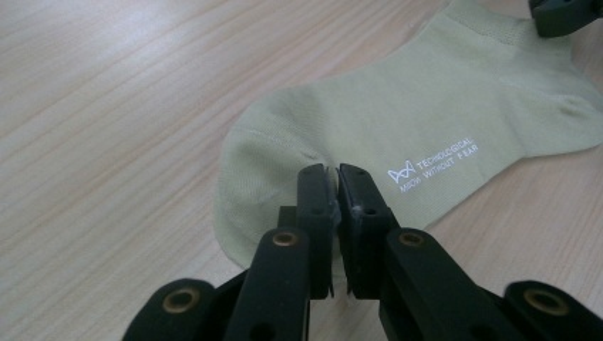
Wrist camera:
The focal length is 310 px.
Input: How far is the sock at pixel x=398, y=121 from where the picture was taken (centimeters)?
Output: 13.7 cm
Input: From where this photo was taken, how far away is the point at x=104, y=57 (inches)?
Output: 6.1 in
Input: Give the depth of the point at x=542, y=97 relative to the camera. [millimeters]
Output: 147 mm
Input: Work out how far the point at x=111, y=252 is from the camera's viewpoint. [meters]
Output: 0.116 m
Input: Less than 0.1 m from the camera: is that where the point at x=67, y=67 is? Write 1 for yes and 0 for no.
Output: 0
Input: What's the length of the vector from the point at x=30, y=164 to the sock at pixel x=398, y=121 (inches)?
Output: 6.2 in
